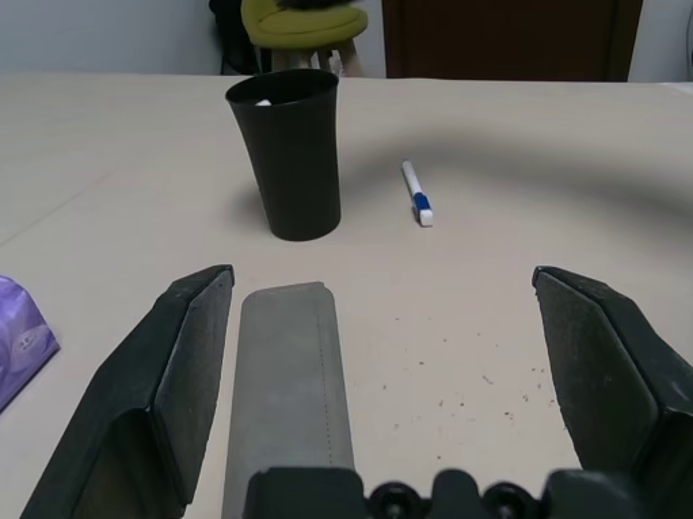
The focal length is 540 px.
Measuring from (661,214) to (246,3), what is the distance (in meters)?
1.501

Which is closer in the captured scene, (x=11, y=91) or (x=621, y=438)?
(x=621, y=438)

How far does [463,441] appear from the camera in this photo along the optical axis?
0.847 ft

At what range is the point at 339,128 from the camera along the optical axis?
0.601 metres

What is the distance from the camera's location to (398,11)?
2158mm

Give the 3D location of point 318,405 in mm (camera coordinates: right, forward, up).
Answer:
(-14, 256, -70)

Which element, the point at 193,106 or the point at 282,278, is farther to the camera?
the point at 193,106

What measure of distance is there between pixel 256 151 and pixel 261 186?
0.033 metres

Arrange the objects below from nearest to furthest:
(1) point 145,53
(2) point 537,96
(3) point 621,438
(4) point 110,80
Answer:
(3) point 621,438 → (2) point 537,96 → (4) point 110,80 → (1) point 145,53

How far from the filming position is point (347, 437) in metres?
0.254

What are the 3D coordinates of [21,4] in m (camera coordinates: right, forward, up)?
(-0.929, 1.484, 0.729)

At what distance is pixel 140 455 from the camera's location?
0.261 feet

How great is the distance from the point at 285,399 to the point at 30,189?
0.450 metres

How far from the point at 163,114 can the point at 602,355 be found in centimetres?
71.4

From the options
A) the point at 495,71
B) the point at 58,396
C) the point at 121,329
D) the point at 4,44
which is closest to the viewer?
the point at 58,396

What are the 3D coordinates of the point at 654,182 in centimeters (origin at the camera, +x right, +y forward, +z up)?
(25.2, 42.9, 6.4)

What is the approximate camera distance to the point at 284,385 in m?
0.266

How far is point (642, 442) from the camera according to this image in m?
0.081

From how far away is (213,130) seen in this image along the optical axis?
64.0cm

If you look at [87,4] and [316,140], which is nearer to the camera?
[316,140]

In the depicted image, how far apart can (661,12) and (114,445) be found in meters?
2.280

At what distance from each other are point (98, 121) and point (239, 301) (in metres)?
0.493

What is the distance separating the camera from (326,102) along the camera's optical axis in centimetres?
35.9
